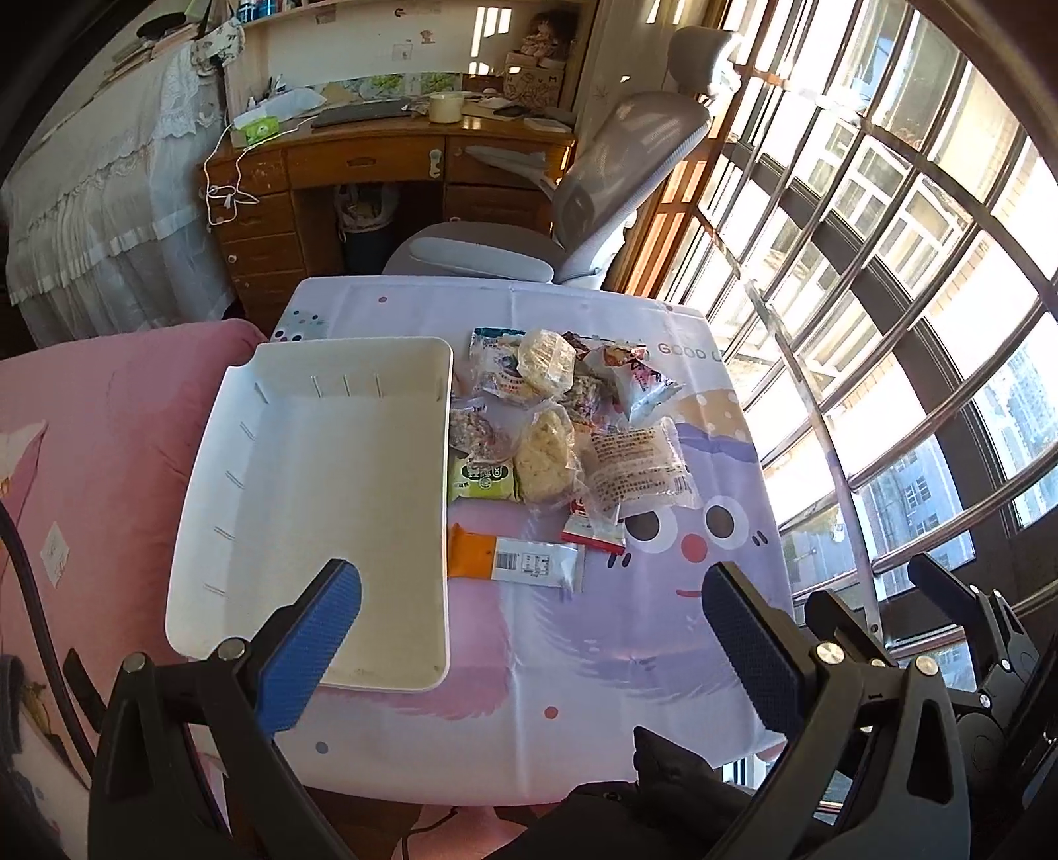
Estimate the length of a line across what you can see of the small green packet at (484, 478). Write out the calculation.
Real span ≈ 6.5 cm
Edge pixels: (448, 478), (514, 478)
Span in pixels = 514 − 448 = 66 px
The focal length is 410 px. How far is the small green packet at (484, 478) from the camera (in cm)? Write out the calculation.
Distance from the camera = focal length × real span ÷ span in pixels = 410 × 6.5 ÷ 66 = 40.4 cm
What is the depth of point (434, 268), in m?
0.574
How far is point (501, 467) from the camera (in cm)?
40.3
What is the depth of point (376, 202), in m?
1.293
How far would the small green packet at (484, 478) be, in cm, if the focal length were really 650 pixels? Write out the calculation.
Distance from the camera = focal length × real span ÷ span in pixels = 650 × 6.5 ÷ 66 = 64.0 cm
